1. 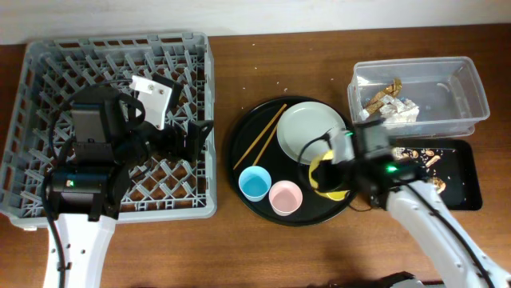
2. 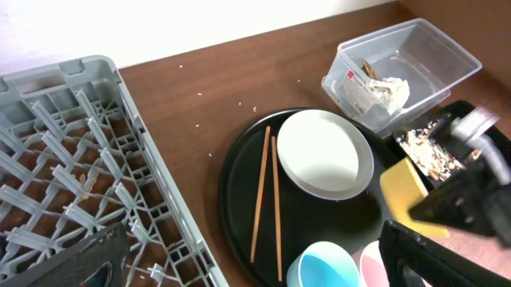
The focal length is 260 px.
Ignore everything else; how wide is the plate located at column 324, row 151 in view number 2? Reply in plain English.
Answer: roughly 7.4 inches
